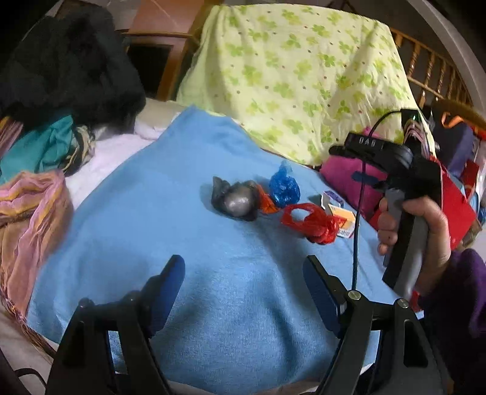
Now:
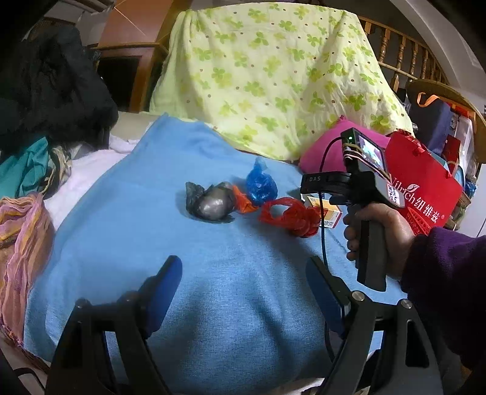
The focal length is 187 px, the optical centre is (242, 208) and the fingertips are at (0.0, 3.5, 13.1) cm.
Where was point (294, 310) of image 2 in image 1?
[305, 314]
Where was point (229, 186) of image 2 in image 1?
[255, 185]
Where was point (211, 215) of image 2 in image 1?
[235, 211]
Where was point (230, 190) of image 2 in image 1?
[255, 190]
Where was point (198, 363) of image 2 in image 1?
[208, 355]
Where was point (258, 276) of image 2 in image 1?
[275, 277]
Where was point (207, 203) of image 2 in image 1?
[232, 200]
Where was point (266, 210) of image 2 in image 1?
[288, 213]
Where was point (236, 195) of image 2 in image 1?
[260, 195]
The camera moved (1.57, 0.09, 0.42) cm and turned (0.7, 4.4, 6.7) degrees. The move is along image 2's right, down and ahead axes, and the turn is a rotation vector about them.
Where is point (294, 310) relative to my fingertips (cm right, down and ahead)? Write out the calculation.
Match in image 1: (305, 314)
Lens distortion: too large to triangulate
Estimated depth ≈ 20.7 cm
Right of the camera ≈ 6.7 cm
Down from the camera ≈ 13.2 cm
Offset = (right, down, depth) - fingertips = (6.7, 13.2, 20.7) - (0.0, 3.5, 13.1) = (6.7, 9.7, 7.6) cm
Between the fingers? no
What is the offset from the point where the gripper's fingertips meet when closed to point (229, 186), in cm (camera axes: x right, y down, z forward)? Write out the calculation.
Match in image 1: (255, 185)
Lens distortion: small
Corrected for the turn = (255, 185) rotated by (-0.7, -4.4, -6.7) degrees = (238, 187)
Shift in x = 238 - 229 = 9 px, too small to triangulate
Estimated depth ≈ 36.3 cm
Right of the camera = (x - centre x) × depth / focal length = (229 - 242) × 36.3 / 187 = -2.5 cm
Down from the camera = (y - centre y) × depth / focal length = (186 - 208) × 36.3 / 187 = -4.3 cm
Offset = (right, down, depth) - fingertips = (-2.5, -4.3, 36.3) - (0.0, 3.5, 13.1) = (-2.5, -7.8, 23.2) cm
Between the fingers? no
